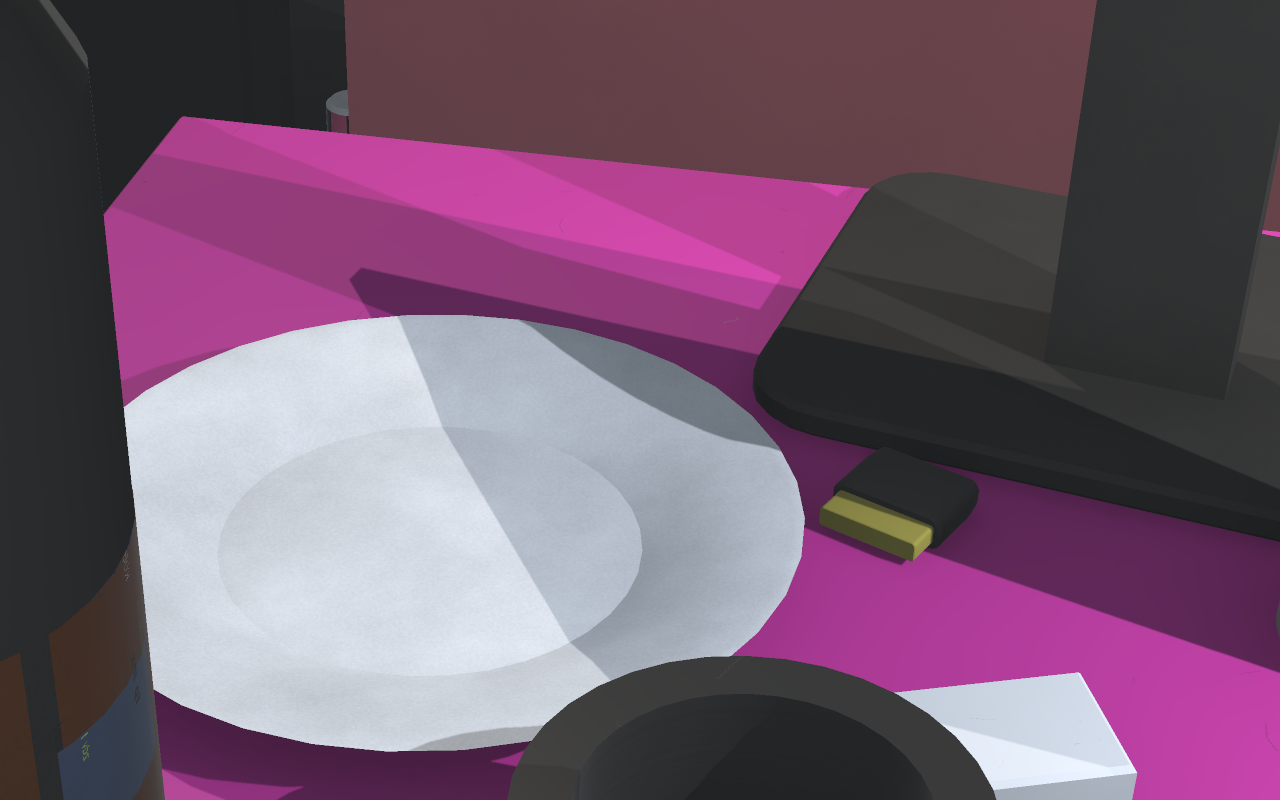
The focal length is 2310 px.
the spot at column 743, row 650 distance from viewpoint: 59.8 centimeters.
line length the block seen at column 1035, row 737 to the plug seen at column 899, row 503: 11.5 centimeters.
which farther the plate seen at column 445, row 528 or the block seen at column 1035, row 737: The plate.
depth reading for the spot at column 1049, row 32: 104.6 centimeters.
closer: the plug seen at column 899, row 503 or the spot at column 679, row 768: The spot at column 679, row 768.
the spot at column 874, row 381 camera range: 69.3 centimeters.
